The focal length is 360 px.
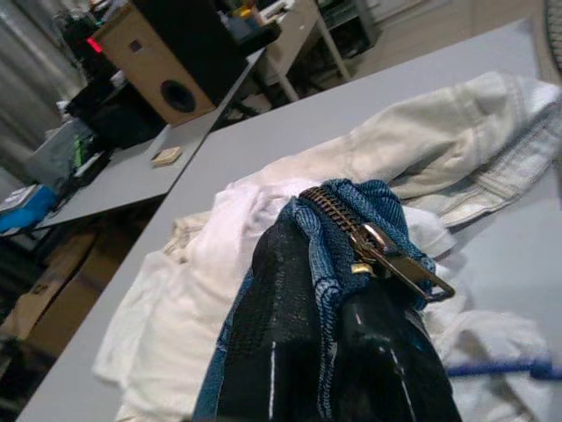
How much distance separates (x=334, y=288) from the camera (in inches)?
2.47

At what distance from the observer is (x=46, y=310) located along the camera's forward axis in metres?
1.092

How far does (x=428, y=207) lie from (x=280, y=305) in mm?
342

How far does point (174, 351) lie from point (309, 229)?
1.169 feet

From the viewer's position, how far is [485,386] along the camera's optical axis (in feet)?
0.779

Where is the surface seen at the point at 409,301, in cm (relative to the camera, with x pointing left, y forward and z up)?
(-2.4, 6.7, -1.7)

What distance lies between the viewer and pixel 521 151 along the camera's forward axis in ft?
1.081

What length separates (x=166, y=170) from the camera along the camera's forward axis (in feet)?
2.872

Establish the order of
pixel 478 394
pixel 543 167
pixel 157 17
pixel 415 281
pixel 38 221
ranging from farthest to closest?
pixel 38 221, pixel 157 17, pixel 543 167, pixel 478 394, pixel 415 281

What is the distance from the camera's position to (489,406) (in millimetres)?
233

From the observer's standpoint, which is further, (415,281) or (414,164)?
(414,164)

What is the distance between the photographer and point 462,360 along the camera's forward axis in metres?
0.248

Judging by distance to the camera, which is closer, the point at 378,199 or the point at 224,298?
the point at 378,199

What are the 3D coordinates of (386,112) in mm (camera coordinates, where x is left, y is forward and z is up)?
(-115, 394, 109)

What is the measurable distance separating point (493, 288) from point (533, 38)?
0.381 m

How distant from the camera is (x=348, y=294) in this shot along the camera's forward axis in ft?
0.204

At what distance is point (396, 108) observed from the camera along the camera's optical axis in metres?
0.388

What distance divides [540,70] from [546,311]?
1.032 ft

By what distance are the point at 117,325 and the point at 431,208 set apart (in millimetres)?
457

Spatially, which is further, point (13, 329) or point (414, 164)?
point (13, 329)

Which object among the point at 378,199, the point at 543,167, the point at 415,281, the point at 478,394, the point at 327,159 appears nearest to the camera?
the point at 415,281

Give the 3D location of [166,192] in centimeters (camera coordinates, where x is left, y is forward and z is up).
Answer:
(25.7, 79.3, 4.3)

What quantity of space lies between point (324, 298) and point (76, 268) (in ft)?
4.378
